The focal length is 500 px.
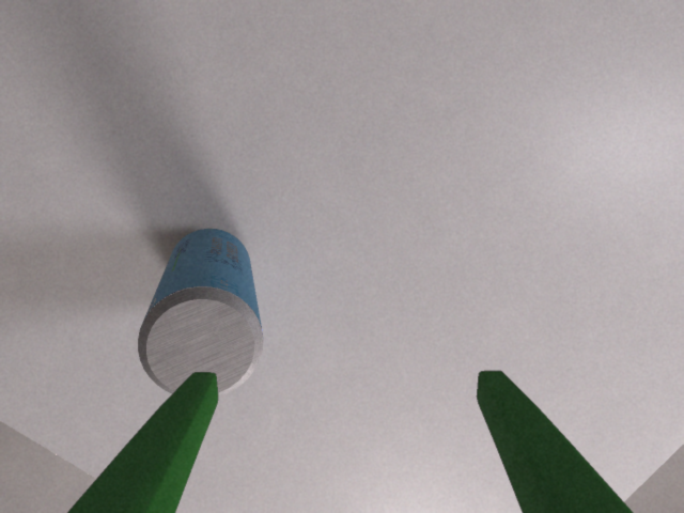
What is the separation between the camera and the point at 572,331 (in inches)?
16.65

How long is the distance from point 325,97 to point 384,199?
0.263 ft

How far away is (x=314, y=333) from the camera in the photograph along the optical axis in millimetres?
372

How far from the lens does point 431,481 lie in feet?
1.412

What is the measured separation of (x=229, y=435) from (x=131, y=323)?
0.112 meters

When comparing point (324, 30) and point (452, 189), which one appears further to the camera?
point (452, 189)

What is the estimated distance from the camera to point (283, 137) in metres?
0.332

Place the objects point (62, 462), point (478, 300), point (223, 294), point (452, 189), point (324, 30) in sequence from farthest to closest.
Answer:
point (62, 462) > point (478, 300) > point (452, 189) > point (324, 30) > point (223, 294)

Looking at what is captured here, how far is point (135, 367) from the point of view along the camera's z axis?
0.349m

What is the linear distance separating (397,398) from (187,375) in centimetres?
22.3

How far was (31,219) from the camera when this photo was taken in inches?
12.26

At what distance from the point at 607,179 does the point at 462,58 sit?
0.505 feet

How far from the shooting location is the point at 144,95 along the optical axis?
30.8 centimetres

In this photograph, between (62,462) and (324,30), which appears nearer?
(324,30)

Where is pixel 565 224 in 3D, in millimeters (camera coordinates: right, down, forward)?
(176, -25, 395)

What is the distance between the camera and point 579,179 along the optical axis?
1.272 ft

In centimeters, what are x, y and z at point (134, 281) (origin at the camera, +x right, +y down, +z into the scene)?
(-13.8, 1.7, 33.4)

